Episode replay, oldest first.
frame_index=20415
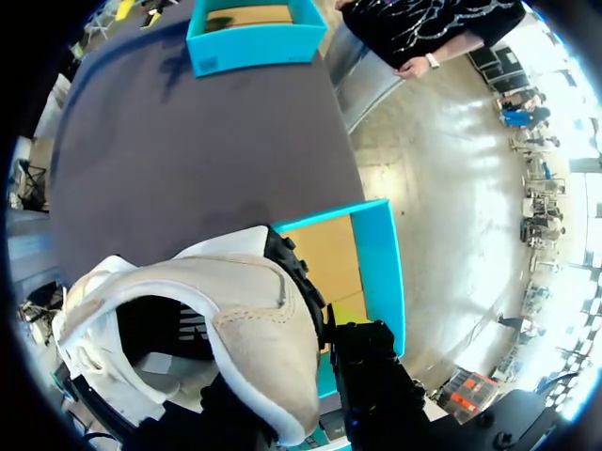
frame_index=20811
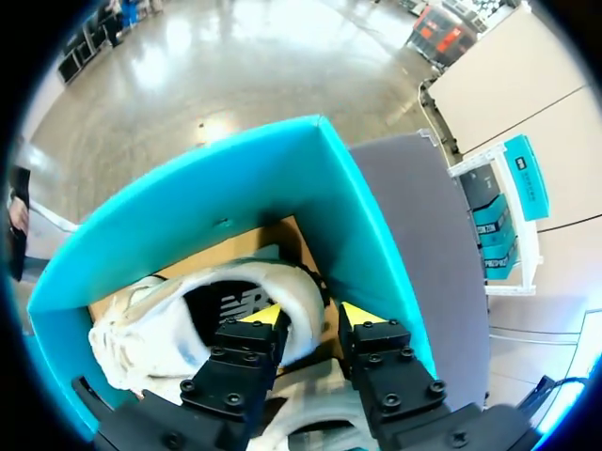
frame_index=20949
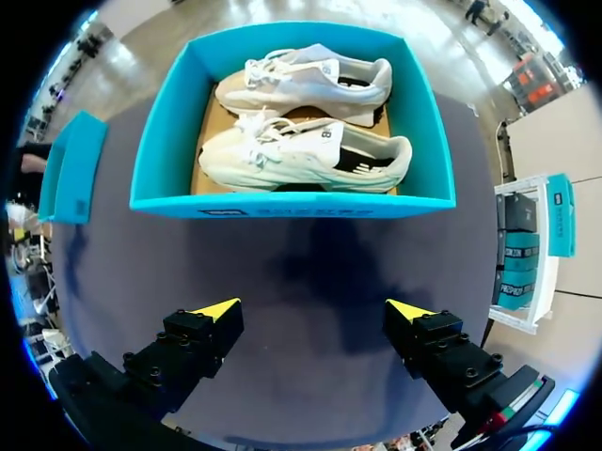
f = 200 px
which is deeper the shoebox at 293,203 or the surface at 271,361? The surface at 271,361
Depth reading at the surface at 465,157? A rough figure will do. 33 cm
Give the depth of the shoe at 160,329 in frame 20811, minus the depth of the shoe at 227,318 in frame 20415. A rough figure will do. 3 cm
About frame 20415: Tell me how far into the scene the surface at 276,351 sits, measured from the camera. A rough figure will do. 6 cm
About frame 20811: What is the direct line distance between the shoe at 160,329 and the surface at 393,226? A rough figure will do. 28 cm
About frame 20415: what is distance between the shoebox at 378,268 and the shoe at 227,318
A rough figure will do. 37 cm
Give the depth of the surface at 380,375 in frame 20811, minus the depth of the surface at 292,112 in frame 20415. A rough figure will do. -34 cm
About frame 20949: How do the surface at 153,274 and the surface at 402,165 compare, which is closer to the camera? The surface at 402,165
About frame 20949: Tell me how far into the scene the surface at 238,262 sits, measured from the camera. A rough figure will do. 30 cm
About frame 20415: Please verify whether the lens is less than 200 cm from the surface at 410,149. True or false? True
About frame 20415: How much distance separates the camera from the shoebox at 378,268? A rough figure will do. 39 cm
